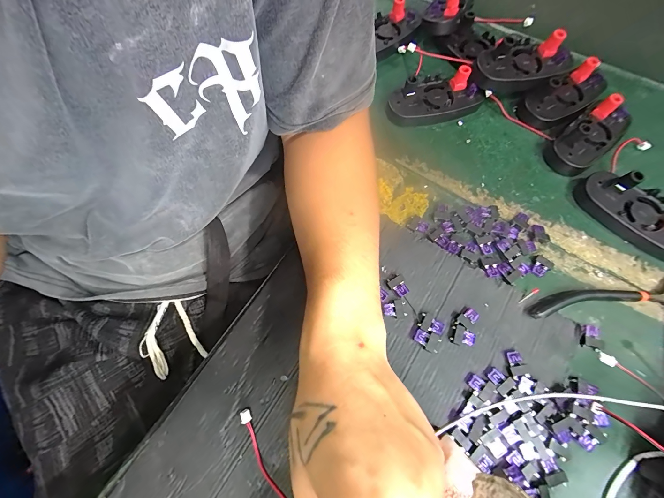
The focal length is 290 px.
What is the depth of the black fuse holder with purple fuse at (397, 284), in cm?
26.9
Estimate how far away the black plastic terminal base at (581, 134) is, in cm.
31.4
